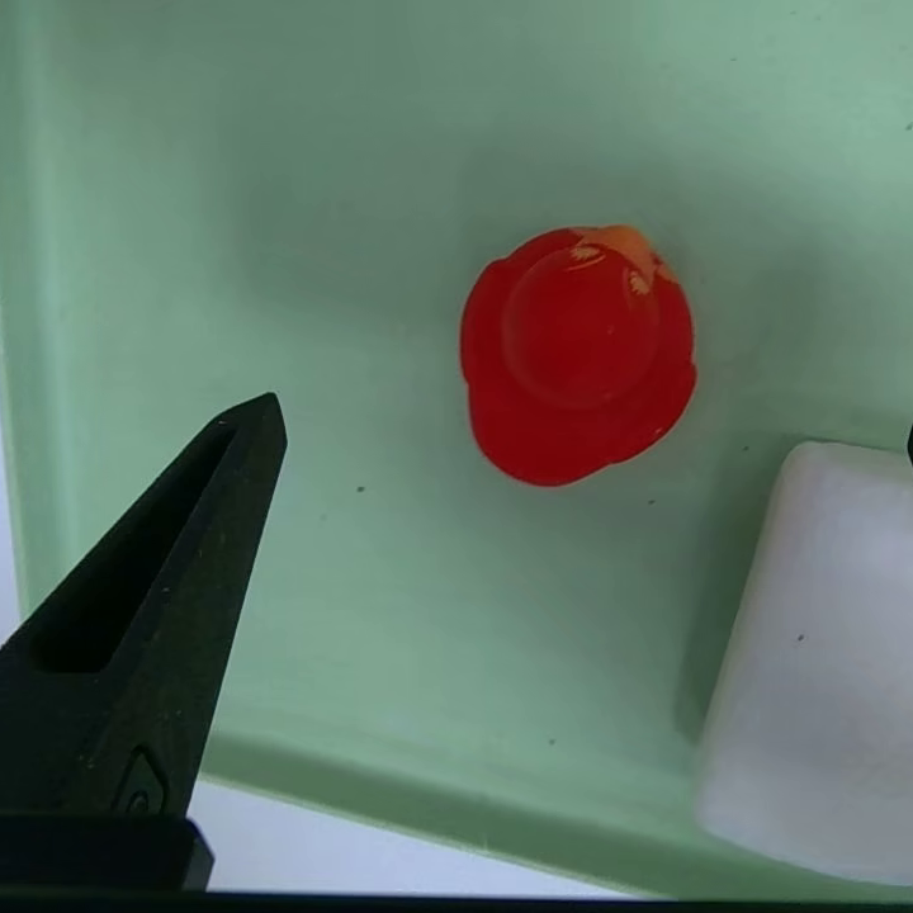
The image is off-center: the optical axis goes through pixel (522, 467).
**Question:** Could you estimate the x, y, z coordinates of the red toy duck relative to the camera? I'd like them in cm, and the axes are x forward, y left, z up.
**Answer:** (13.9, -0.9, 2.4)

